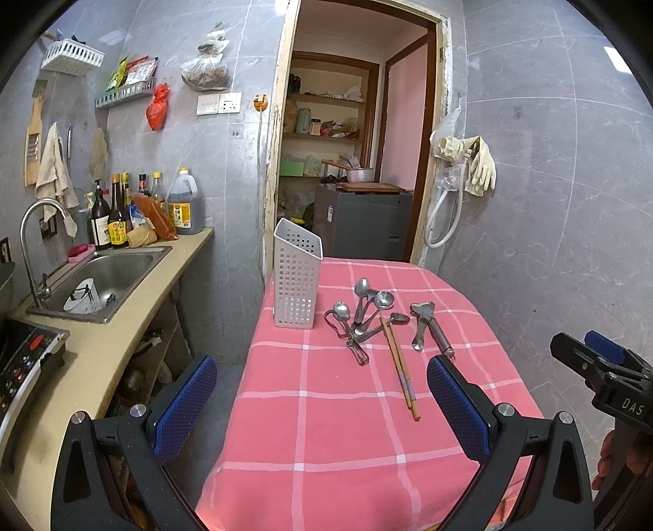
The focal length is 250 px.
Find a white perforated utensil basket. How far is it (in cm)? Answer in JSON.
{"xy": [302, 253], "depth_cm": 37.6}
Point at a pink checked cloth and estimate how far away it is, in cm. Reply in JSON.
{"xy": [325, 447], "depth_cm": 23.3}
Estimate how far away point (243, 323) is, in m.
1.175
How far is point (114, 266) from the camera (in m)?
0.648
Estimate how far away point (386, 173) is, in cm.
182.9
